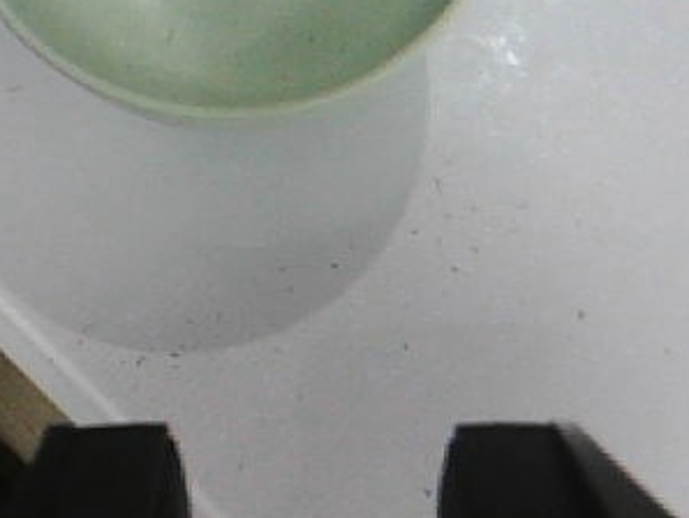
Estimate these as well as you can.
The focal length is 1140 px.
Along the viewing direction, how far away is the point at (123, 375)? 30.2 cm.
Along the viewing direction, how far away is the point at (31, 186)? 31.3 cm.
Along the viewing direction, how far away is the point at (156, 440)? 10.8 cm.
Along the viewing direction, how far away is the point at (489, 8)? 33.0 cm.
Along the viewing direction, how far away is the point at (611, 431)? 30.2 cm.
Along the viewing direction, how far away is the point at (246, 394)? 30.1 cm.
